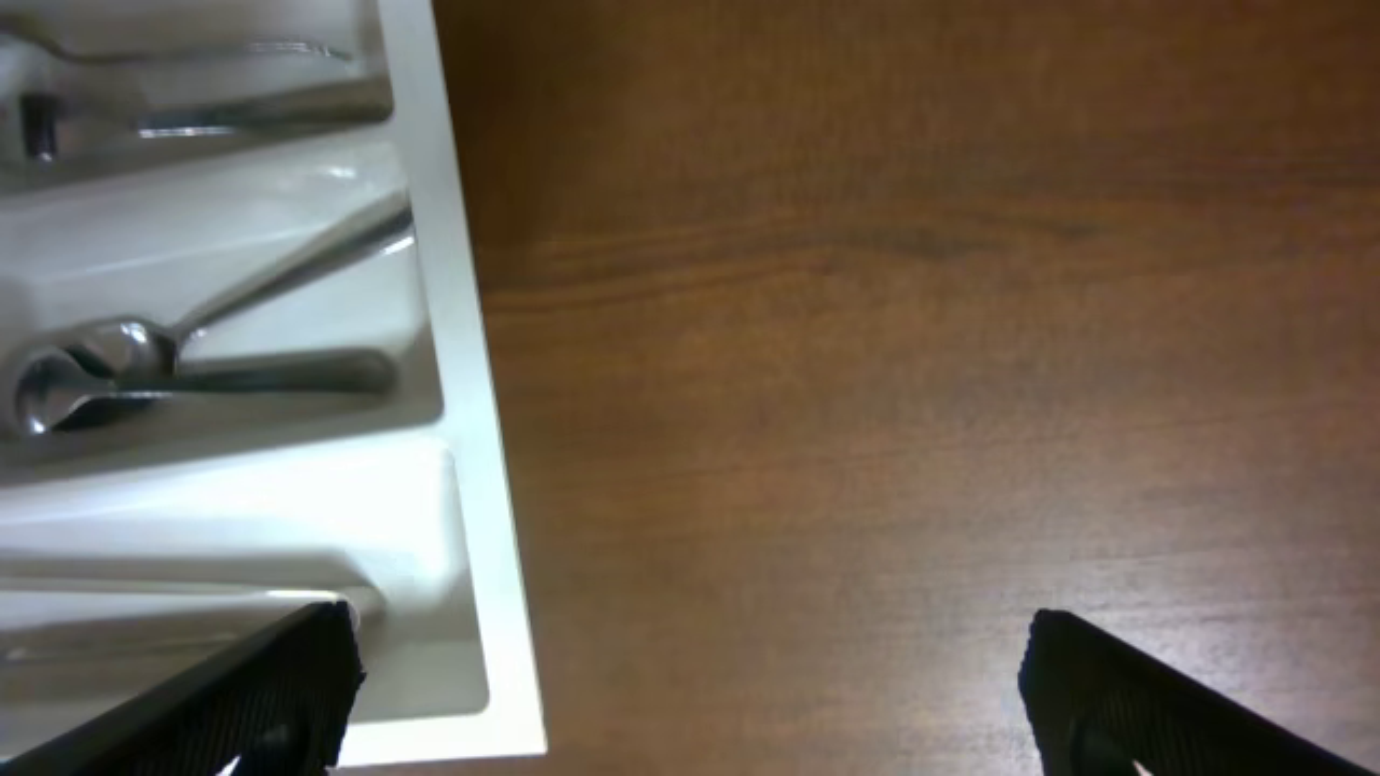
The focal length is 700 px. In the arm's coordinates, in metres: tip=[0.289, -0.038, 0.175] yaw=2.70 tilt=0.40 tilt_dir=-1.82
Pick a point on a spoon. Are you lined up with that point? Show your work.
Spoon: at (54, 389)
Spot straight below the gripper: (725, 456)
Error right in the image ≈ -0.291 m
Error up in the image ≈ 0.025 m
Image right, in the arm's axes = (cos(yaw), sin(yaw)) = (cos(2.70), sin(2.70)) = (-0.904, 0.427)
Image up, in the arm's axes = (-sin(yaw), cos(yaw)) = (-0.427, -0.904)
Move = error right × image right + error up × image up = -0.291 × (-0.904, 0.427) + 0.025 × (-0.427, -0.904) = (0.252, -0.147) m
Goal = tip + move = (0.289, -0.038) + (0.252, -0.147) = (0.541, -0.185) m
Length of the move = √(0.252² + (-0.147)²) = 0.292 m
Lined up (within 0.02 m)? 0.292 ≥ 0.02, so no
